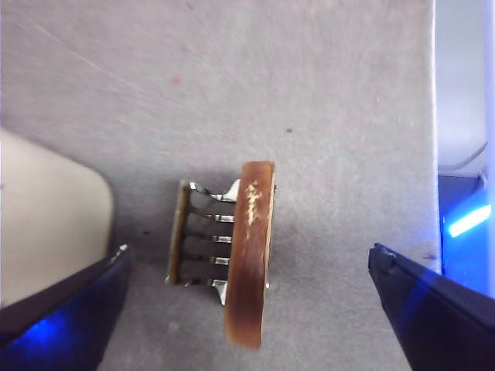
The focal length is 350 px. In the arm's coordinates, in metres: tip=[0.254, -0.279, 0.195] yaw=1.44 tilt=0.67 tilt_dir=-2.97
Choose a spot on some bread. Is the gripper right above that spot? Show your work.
Bread: at (251, 256)
Spot straight below the gripper: (272, 263)
Offset right in the image ≈ -0.010 m
Offset up in the image ≈ 0.004 m
Image right, in the arm's axes = (cos(yaw), sin(yaw)) = (cos(1.44), sin(1.44)) = (0.130, 0.991)
Image up, in the arm's axes = (-sin(yaw), cos(yaw)) = (-0.991, 0.130)
Move = offset right × image right + offset up × image up = -0.010 × (0.130, 0.991) + 0.004 × (-0.991, 0.130) = (-0.005, -0.009) m
New position = tip + move = (0.254, -0.279) + (-0.005, -0.009) = (0.249, -0.288) m
Length of the move = √((-0.005)² + (-0.009)²) = 0.010 m
Lined up (within 0.02 m)? 0.010 < 0.02, so yes
